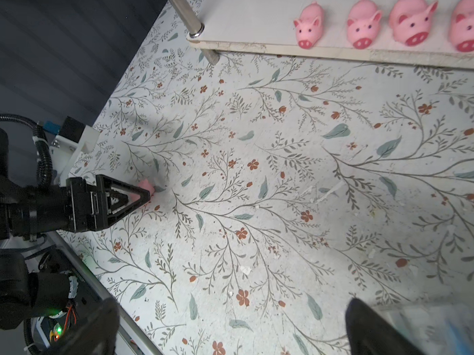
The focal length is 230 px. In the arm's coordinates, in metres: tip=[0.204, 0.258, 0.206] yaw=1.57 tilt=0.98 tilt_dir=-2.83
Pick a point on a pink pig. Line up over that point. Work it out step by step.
Pink pig: at (411, 14)
Where the gripper would land: (303, 301)
Offset right in the picture ≈ 0.148 m
Offset up in the picture ≈ 0.234 m
Picture right, in the arm's axes = (cos(yaw), sin(yaw)) = (cos(1.57), sin(1.57)) = (0.001, 1.000)
Picture up, in the arm's axes = (-sin(yaw), cos(yaw)) = (-1.000, 0.001)
Move = offset right · picture right + offset up · picture up = 0.148 · (0.001, 1.000) + 0.234 · (-1.000, 0.001) = (-0.234, 0.148) m
Goal = tip + move = (0.204, 0.258) + (-0.234, 0.148) = (-0.030, 0.406) m
Distance to move = √((-0.234)² + 0.148²) = 0.277 m
Already lined up (within 0.02 m)? 0.277 ≥ 0.02, so no
